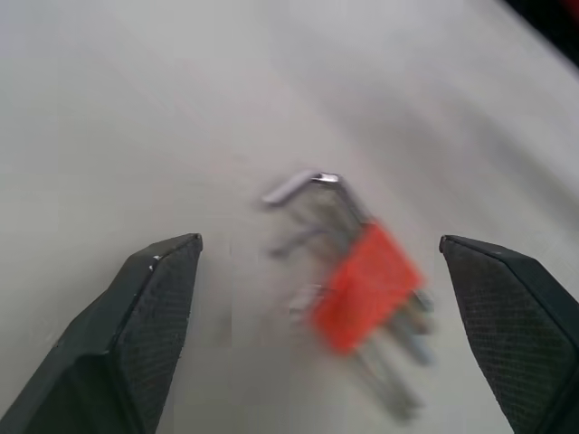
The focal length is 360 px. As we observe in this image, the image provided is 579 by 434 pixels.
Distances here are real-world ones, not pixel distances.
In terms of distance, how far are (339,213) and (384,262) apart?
0.096 ft

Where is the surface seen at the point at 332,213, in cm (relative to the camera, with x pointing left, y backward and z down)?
(-1.7, -13.8, -0.2)

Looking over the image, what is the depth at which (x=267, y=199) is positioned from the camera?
128 mm

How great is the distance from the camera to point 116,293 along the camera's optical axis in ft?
0.212

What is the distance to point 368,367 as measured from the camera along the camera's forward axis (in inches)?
4.55

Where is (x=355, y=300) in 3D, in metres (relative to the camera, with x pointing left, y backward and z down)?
(-0.021, -0.111, 0.025)

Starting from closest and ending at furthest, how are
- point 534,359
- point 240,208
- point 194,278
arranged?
1. point 534,359
2. point 194,278
3. point 240,208

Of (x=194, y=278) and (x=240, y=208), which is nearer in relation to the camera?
(x=194, y=278)

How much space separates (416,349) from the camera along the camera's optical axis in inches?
4.92

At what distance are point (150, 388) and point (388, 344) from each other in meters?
0.083

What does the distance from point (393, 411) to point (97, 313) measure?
9.4cm

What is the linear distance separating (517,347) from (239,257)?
0.250ft

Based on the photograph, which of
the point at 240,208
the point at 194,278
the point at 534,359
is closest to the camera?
the point at 534,359

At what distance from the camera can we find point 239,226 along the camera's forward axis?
0.118 meters

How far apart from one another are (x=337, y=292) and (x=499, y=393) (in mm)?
49

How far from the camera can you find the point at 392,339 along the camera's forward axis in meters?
0.124

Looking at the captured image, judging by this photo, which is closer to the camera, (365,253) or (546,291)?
(546,291)

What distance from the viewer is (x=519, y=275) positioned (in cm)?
6.9

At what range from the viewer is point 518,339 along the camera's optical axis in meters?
0.067

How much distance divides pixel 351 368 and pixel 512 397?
0.051 m

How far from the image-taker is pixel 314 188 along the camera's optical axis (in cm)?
14.0

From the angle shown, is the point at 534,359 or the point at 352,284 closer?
the point at 534,359

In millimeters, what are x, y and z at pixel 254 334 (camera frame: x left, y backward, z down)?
(10, -102, 33)
